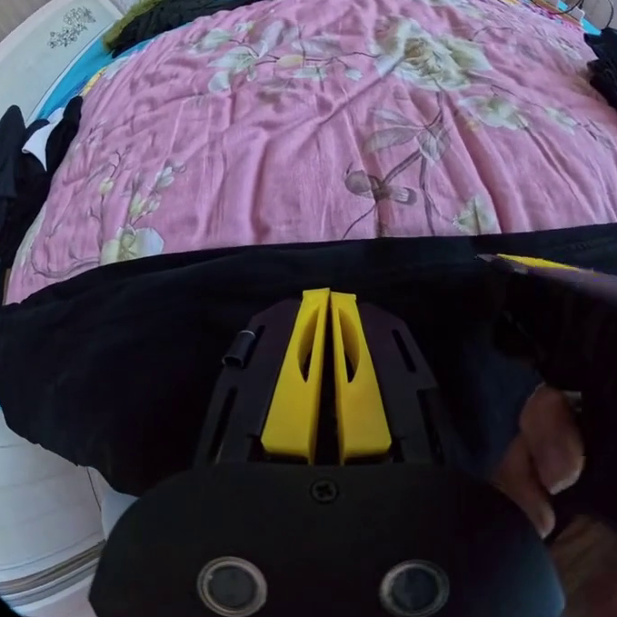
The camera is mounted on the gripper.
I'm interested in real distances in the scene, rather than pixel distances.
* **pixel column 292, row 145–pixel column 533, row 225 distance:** 26.0 cm
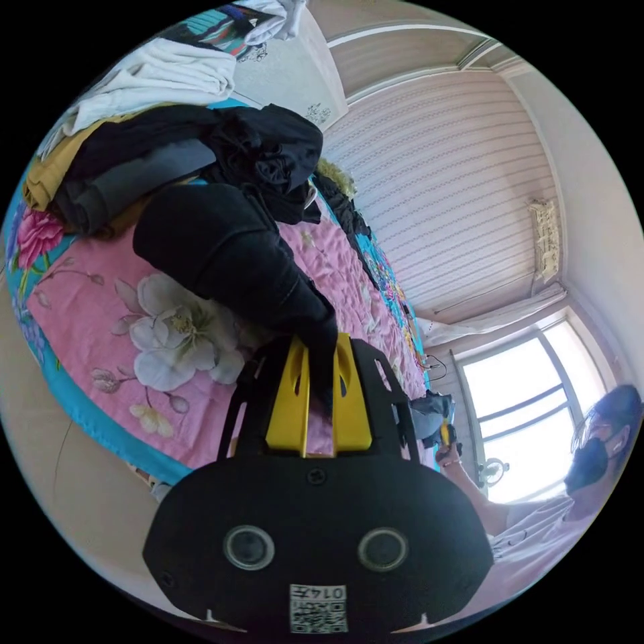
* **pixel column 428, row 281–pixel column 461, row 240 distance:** 72.5 cm
